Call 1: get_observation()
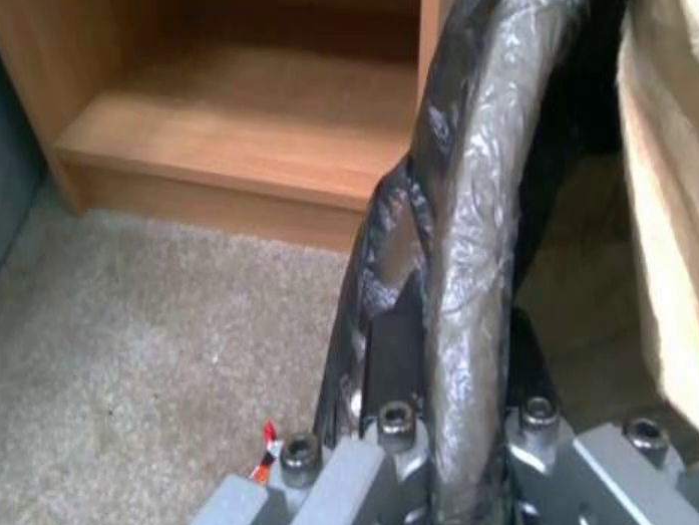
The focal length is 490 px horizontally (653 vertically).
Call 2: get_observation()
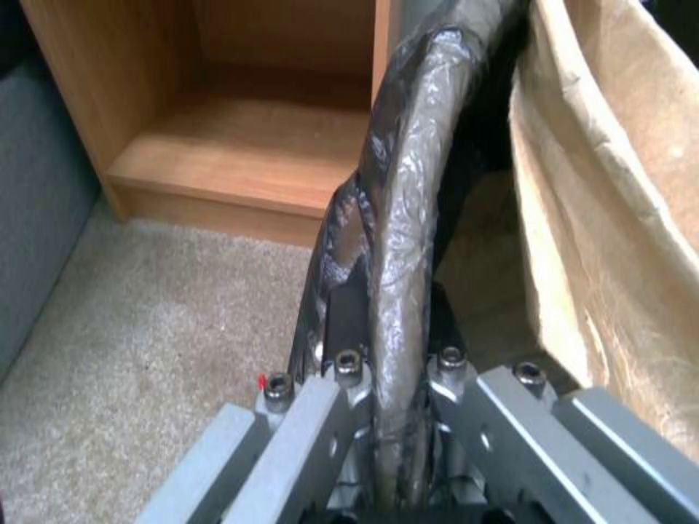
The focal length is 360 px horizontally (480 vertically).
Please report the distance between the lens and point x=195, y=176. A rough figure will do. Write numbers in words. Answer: twenty inches
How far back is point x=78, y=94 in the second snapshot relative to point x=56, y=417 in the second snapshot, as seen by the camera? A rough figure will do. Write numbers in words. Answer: three inches
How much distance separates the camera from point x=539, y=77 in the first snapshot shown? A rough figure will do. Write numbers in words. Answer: four inches
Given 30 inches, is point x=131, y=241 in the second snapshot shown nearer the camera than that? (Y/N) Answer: Y
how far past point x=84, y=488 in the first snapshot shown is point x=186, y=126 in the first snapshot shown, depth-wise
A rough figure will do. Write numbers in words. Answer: six inches
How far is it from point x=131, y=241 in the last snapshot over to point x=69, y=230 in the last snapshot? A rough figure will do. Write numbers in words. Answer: three inches
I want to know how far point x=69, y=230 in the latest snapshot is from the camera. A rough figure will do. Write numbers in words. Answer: twenty inches
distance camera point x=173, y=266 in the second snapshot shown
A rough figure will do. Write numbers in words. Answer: twenty inches
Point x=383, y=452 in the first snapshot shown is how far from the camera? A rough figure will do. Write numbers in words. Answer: four inches
